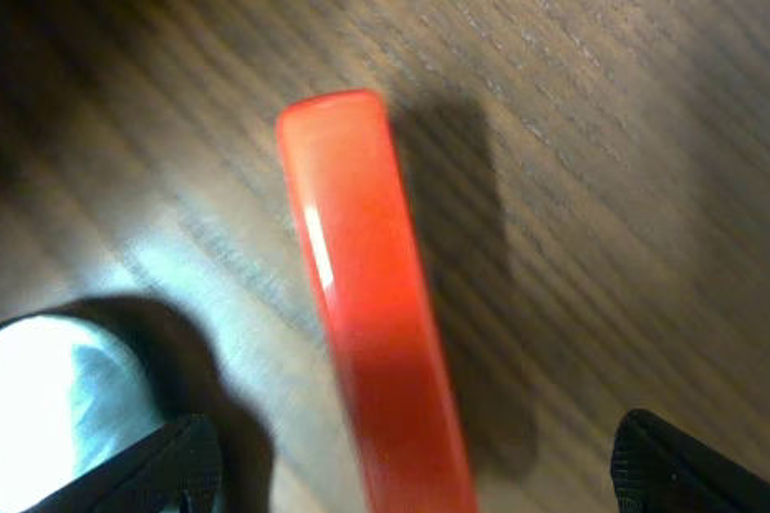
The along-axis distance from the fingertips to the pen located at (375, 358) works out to 1.1 centimeters.
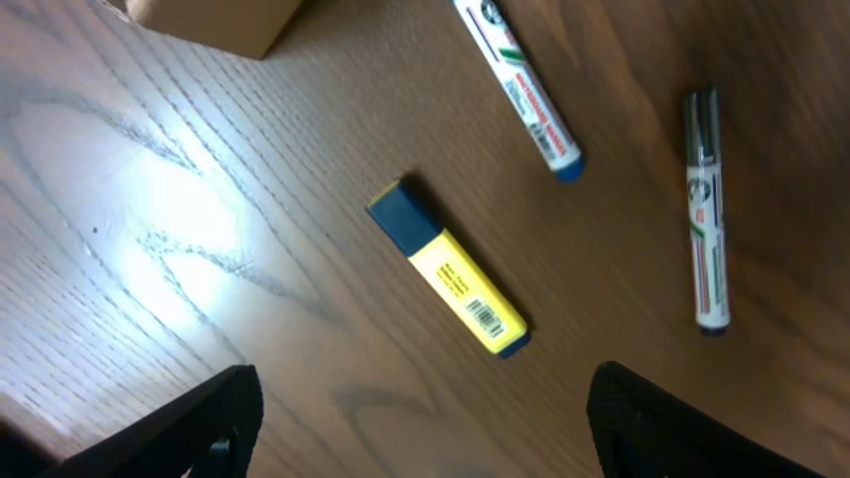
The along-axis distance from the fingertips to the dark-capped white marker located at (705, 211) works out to 13.4 centimeters.
